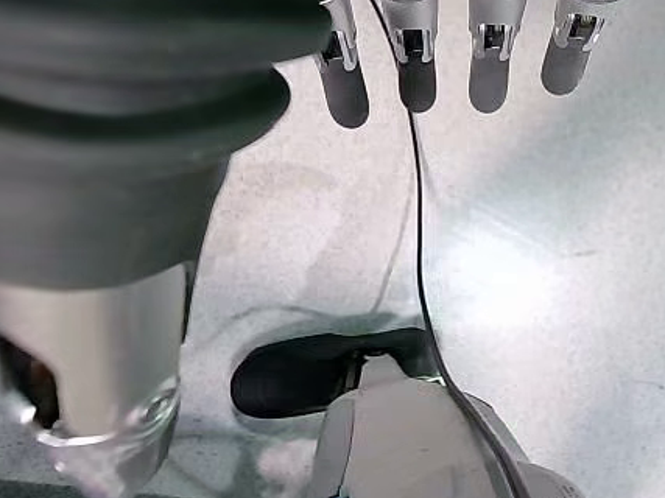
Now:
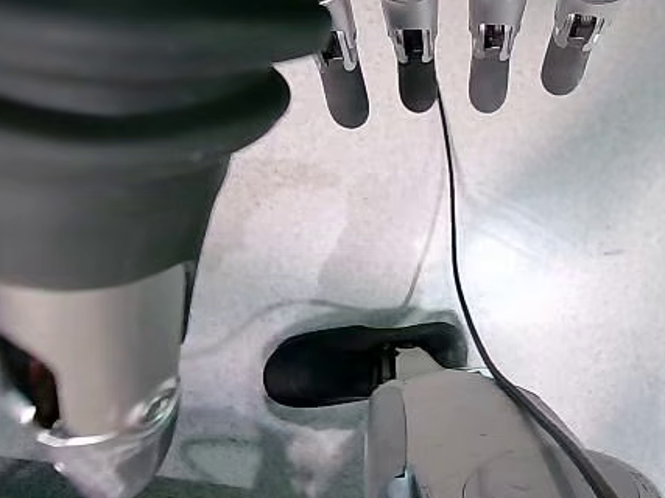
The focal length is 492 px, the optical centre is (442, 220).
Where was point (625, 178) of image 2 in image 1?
[595, 178]
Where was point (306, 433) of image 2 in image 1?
[275, 444]
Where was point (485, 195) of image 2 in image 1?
[456, 198]
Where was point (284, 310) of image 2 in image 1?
[252, 319]
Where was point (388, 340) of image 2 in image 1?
[358, 347]
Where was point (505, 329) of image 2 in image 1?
[478, 332]
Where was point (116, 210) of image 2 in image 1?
on the gripper
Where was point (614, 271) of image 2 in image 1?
[586, 272]
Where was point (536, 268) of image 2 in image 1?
[508, 270]
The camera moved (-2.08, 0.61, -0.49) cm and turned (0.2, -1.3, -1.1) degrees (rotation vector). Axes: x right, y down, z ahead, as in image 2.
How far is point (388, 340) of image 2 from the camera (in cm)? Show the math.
Same point in image 1: (358, 347)
Lens distortion: small
With the camera's turn undone = (358, 347) rotated by (-0.2, 1.3, 1.1) degrees = (367, 347)
Shift in x = 367 − 388 = -21 px
Pixels from centre = 367 − 442 = -75 px
Depth = (focal length × move right − pixels from centre × move ahead) ÷ shift = (492 × (-2.08) − (-75) × (-0.49)) ÷ (-21) = (-1023.36 − 36.75) ÷ (-21) = -1060.11 ÷ (-21) = 50.5 cm
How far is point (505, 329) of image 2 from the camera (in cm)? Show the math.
Same point in image 1: (478, 332)
Lens distortion: small
With the camera's turn undone = (478, 332) rotated by (-0.2, 1.3, 1.1) degrees = (487, 335)
Shift in x = 487 − 505 = -18 px
Pixels from centre = 487 − 442 = 45 px
Depth = (focal length × move right − pixels from centre × move ahead) ÷ shift = (492 × (-2.08) − 45 × (-0.49)) ÷ (-18) = (-1023.36 − (-22.05)) ÷ (-18) = -1001.31 ÷ (-18) = 55.6 cm
